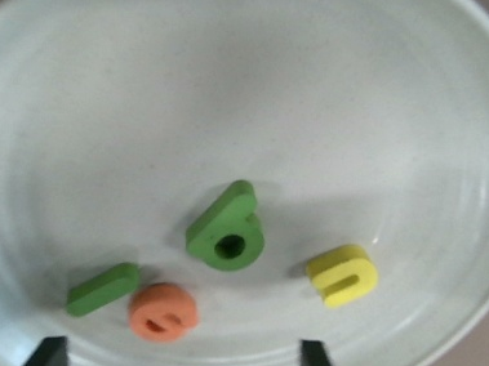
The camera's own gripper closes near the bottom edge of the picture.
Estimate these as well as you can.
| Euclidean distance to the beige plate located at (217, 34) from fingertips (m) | 0.10 |
